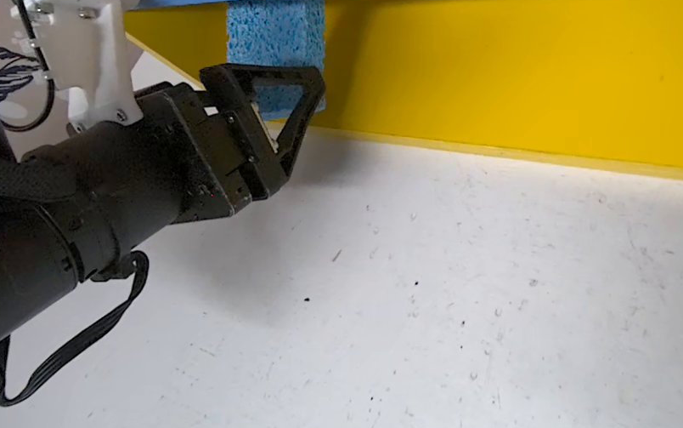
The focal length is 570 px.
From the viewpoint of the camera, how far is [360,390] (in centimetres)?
31.6

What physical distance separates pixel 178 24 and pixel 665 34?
1.043ft

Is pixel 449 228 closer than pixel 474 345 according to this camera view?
No

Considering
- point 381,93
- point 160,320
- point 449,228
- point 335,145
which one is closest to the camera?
point 449,228

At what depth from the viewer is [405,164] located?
36.1 centimetres

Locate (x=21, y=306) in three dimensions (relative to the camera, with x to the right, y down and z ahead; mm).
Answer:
(-121, 32, 286)

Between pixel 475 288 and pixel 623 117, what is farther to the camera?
pixel 475 288

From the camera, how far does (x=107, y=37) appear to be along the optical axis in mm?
321

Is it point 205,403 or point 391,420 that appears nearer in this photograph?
point 391,420

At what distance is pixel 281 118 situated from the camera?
0.410m

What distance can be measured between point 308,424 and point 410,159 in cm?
14.7

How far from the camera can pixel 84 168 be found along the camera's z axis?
30.6cm

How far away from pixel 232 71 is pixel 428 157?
4.55 inches

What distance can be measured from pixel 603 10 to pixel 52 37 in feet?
0.895

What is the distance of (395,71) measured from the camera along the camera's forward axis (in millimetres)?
386

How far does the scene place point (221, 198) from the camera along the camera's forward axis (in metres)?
0.320

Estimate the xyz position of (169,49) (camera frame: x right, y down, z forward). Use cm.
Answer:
(-10.8, -10.4, 42.7)

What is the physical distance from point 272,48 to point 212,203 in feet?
0.375

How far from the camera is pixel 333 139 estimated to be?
1.381 feet

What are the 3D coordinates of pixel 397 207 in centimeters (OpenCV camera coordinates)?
(3.5, -0.4, 35.1)

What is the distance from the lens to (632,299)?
0.228 m

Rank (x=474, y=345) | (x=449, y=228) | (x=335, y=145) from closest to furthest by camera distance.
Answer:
(x=474, y=345)
(x=449, y=228)
(x=335, y=145)

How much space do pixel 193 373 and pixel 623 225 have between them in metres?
0.289
